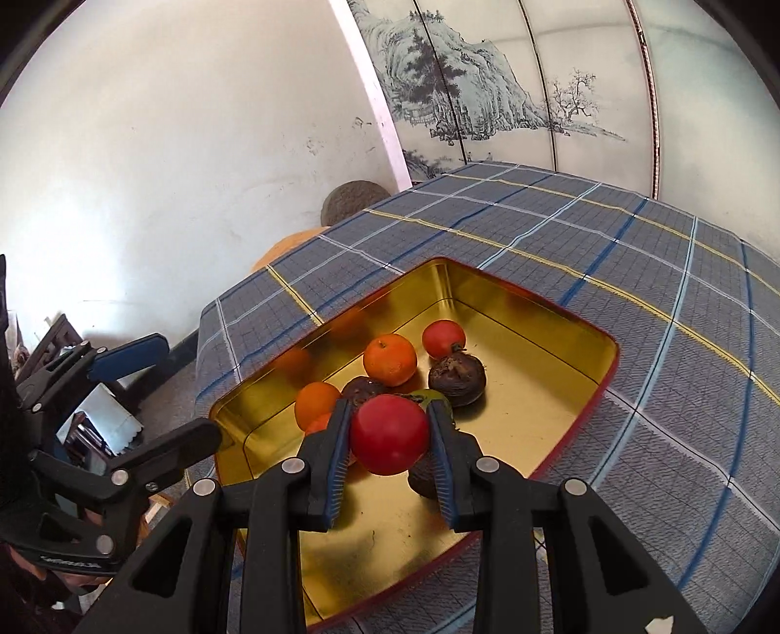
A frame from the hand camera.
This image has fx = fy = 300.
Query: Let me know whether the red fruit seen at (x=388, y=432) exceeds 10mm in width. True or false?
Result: True
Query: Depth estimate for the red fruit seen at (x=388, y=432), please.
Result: 10.2cm
